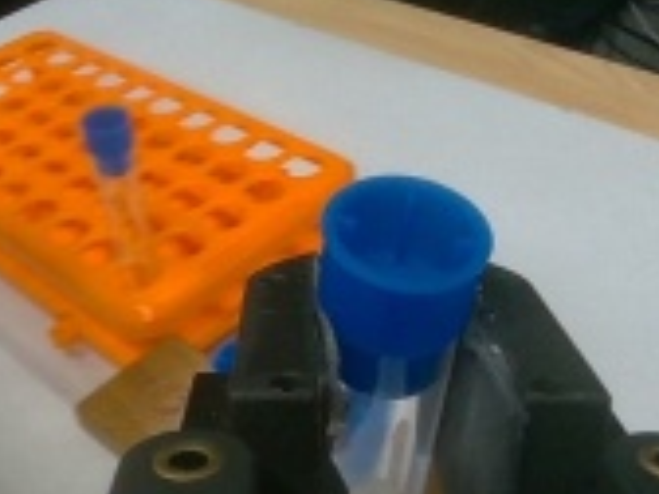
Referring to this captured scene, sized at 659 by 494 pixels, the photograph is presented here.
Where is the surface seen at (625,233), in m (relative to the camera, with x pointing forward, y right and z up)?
(0.389, 0.132, 0.006)

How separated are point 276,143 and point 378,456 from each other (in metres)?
0.30

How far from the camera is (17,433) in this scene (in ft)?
1.05

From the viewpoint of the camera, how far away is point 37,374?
1.130 feet

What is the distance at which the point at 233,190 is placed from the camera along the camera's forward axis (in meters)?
0.35

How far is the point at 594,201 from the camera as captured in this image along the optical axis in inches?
16.03

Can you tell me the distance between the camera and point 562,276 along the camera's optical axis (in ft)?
1.21

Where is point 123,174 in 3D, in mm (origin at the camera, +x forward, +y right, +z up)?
(280, -68, 24)

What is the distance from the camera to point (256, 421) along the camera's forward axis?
0.07 m

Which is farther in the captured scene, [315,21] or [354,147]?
[315,21]

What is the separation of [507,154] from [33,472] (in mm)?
275

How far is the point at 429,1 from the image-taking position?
174.0cm

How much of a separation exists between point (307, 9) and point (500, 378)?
59.5 cm

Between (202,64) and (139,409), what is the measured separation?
1.201 feet

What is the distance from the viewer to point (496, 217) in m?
0.40

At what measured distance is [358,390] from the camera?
0.275ft

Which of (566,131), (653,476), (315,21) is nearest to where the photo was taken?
(653,476)

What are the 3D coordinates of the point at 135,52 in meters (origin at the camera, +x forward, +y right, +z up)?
(0.564, -0.129, 0.128)

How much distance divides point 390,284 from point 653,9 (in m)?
2.08

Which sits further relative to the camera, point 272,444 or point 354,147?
point 354,147

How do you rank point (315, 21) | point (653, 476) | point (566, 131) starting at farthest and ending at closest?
point (315, 21) → point (566, 131) → point (653, 476)

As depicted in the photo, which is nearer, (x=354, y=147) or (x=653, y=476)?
(x=653, y=476)

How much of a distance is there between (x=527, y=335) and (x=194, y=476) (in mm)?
35
